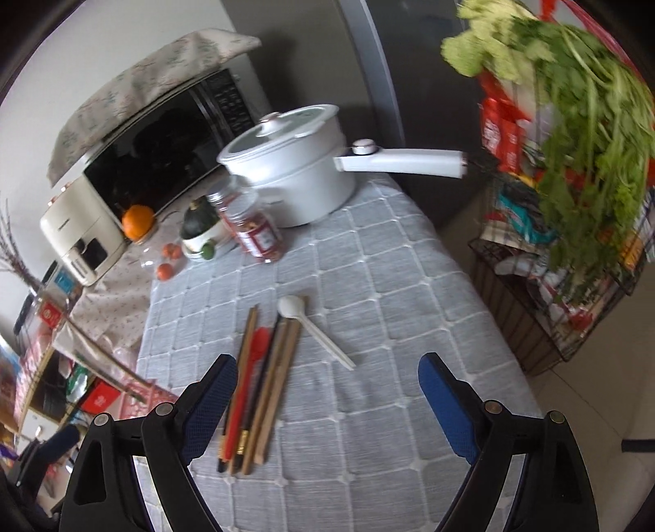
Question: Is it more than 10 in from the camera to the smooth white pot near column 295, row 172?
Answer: yes

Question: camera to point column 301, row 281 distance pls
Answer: 14.9 in

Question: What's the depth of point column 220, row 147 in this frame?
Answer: 21.0 in

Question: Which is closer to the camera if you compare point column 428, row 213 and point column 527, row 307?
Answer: point column 527, row 307

